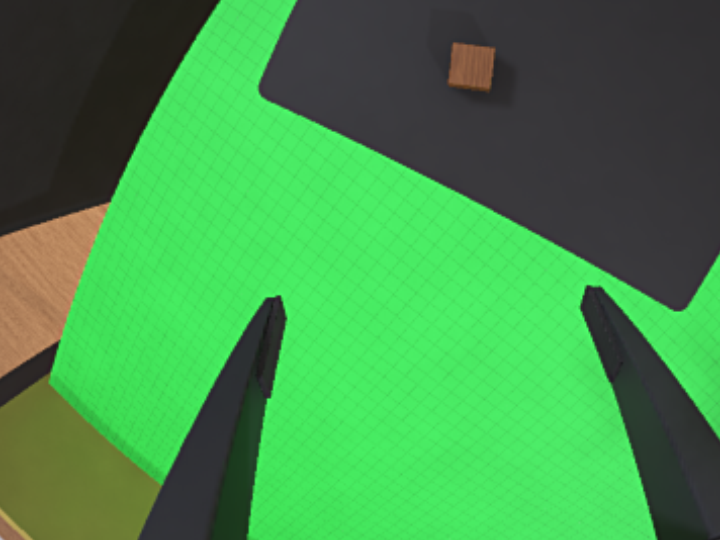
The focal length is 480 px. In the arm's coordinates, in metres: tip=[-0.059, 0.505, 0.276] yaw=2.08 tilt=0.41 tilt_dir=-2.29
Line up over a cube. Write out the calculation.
Cube: at (472, 67)
Going straight down, the gripper lands at: (457, 190)
Gap right in the image ≈ 0.013 m
Gap up in the image ≈ 0.093 m
Image right, in the arm's axes = (cos(yaw), sin(yaw)) = (cos(2.08), sin(2.08)) = (-0.487, 0.873)
Image up, in the arm's axes = (-sin(yaw), cos(yaw)) = (-0.873, -0.487)
Move = gap right × image right + gap up × image up = 0.013 × (-0.487, 0.873) + 0.093 × (-0.873, -0.487) = (-0.088, -0.034) m
Target = tip + move = (-0.059, 0.505) + (-0.088, -0.034) = (-0.147, 0.471) m
Length of the move = √((-0.088)² + (-0.034)²) = 0.094 m
Already lined up (within 0.02 m)? 0.094 ≥ 0.02, so no
